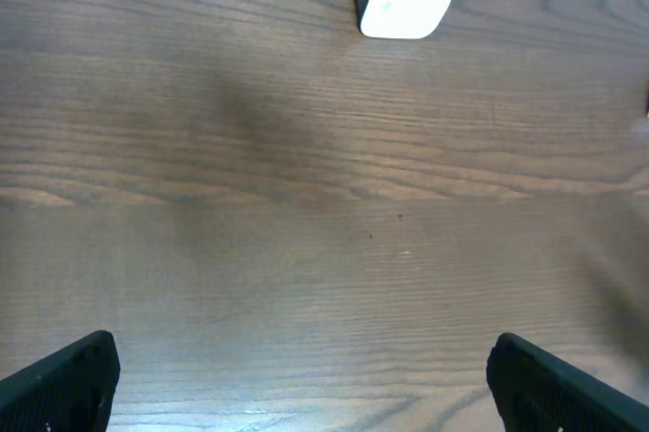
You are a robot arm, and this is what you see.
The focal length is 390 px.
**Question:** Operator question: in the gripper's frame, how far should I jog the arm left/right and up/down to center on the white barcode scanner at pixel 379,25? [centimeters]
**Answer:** Move 8.2 centimeters to the right and 7.3 centimeters up.

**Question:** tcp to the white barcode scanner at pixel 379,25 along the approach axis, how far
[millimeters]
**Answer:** Approx. 389 millimeters.

